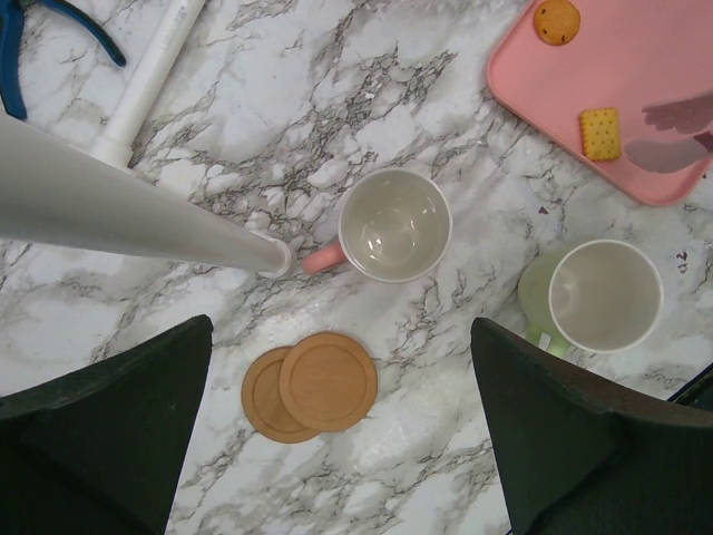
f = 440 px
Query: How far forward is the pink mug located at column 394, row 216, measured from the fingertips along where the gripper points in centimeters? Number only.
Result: 21.4
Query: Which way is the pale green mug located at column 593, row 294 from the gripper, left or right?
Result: right
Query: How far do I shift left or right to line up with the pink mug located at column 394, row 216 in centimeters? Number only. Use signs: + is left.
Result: -3.9
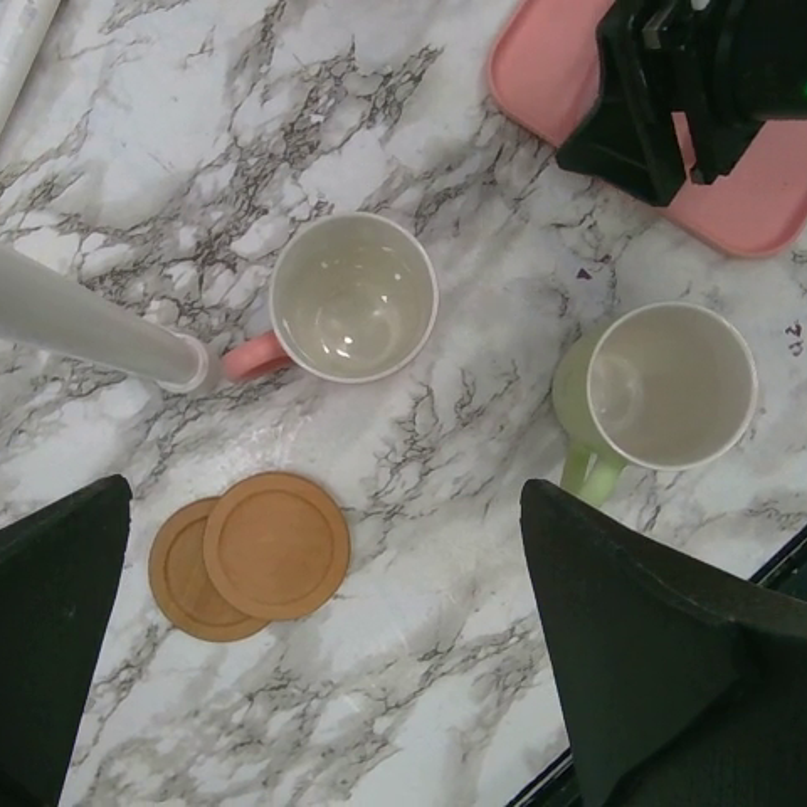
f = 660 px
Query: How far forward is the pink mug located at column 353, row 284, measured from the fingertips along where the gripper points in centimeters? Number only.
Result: 23.3
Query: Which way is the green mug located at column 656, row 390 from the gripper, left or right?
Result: right
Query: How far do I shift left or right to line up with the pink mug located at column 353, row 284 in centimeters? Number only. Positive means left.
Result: -0.7
